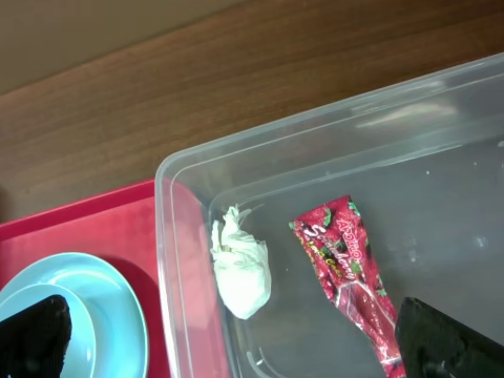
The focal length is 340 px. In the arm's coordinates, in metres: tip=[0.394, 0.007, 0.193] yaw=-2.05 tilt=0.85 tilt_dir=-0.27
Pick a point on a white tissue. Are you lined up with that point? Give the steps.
White tissue: pixel (244, 274)
Where the gripper would land if lowered vertically: (290, 324)
Error right in the picture ≈ -0.031 m
Error up in the picture ≈ 0.036 m
Picture right, in the arm's axes = (cos(yaw), sin(yaw)) = (cos(-2.05), sin(-2.05)) = (-0.461, -0.887)
Picture up, in the arm's axes = (-sin(yaw), cos(yaw)) = (0.887, -0.461)
Move = error right × picture right + error up × picture up = -0.031 × (-0.461, -0.887) + 0.036 × (0.887, -0.461) = (0.046, 0.011) m
Goal = tip + move = (0.394, 0.007) + (0.046, 0.011) = (0.440, 0.018) m
Length of the move = √(0.046² + 0.011²) = 0.047 m
Lined up (within 0.02 m)? 0.047 ≥ 0.02, so no
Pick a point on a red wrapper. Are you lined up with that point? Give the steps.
Red wrapper: pixel (352, 278)
Where the gripper would land if lowered vertically: (290, 324)
Error right in the picture ≈ 0.050 m
Error up in the picture ≈ 0.033 m
Picture right, in the arm's axes = (cos(yaw), sin(yaw)) = (cos(-2.05), sin(-2.05)) = (-0.461, -0.887)
Picture up, in the arm's axes = (-sin(yaw), cos(yaw)) = (0.887, -0.461)
Move = error right × picture right + error up × picture up = 0.050 × (-0.461, -0.887) + 0.033 × (0.887, -0.461) = (0.006, -0.060) m
Goal = tip + move = (0.394, 0.007) + (0.006, -0.060) = (0.400, -0.053) m
Length of the move = √(0.006² + (-0.060)²) = 0.060 m
Lined up (within 0.02 m)? 0.060 ≥ 0.02, so no
